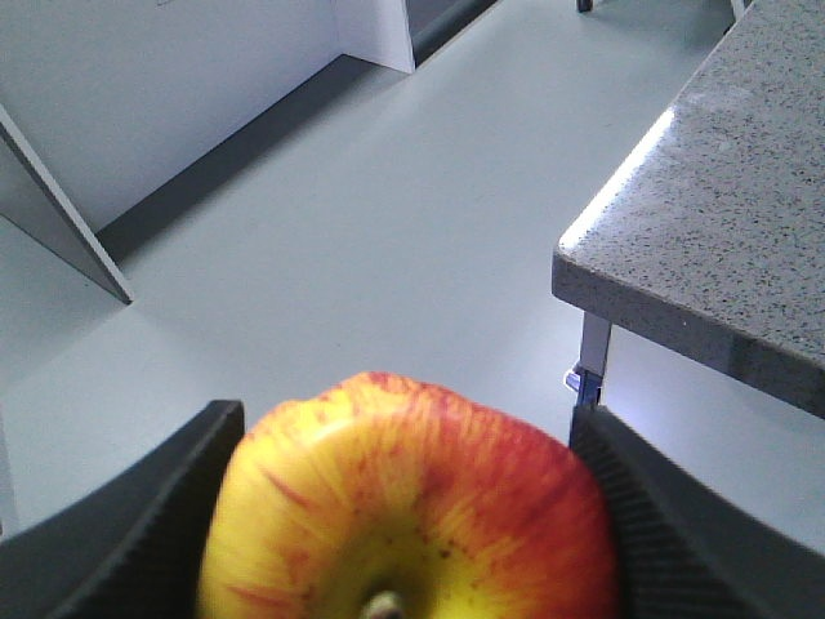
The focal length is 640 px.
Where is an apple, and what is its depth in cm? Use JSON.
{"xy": [388, 497], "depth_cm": 8.8}
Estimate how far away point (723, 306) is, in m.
0.34
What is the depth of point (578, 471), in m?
0.09
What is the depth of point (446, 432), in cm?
9.2
